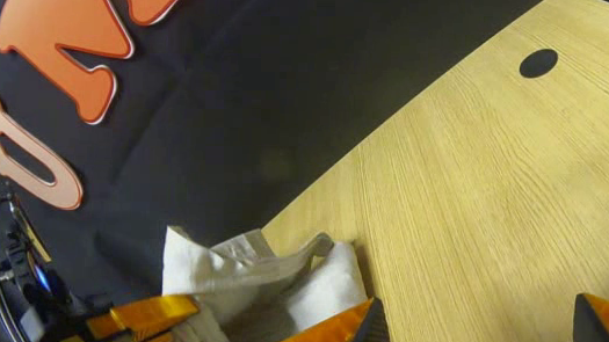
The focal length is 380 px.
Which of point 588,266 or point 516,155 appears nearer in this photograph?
point 588,266

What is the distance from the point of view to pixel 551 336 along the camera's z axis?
0.680 feet

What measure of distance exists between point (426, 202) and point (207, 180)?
41.1 centimetres

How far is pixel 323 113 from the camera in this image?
0.577m

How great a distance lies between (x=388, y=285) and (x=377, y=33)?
0.372 metres

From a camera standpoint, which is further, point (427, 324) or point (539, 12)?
point (539, 12)

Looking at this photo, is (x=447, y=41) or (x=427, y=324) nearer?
(x=427, y=324)

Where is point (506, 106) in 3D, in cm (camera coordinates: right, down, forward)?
(23.4, -8.8, 38.2)

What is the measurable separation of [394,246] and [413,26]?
340mm

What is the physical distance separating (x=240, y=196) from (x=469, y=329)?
51.0 centimetres

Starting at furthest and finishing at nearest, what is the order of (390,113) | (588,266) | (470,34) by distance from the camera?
(390,113)
(470,34)
(588,266)

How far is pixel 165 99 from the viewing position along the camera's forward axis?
0.531 metres

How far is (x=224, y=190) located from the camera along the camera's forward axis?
689 millimetres

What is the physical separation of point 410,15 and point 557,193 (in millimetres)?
342

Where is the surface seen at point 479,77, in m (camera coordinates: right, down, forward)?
(0.236, -0.150, 0.456)

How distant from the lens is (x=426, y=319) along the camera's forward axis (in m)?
0.321

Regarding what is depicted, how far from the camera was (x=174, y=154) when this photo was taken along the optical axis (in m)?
0.614

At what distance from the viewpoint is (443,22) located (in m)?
0.467

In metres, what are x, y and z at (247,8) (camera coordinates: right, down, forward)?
(-0.092, -0.226, 0.440)

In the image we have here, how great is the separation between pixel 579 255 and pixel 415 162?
26.9cm

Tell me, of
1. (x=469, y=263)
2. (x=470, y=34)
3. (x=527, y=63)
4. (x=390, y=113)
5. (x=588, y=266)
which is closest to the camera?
(x=588, y=266)

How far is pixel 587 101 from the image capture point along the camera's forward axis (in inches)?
11.07

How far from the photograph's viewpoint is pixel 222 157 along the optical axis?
62.8 centimetres
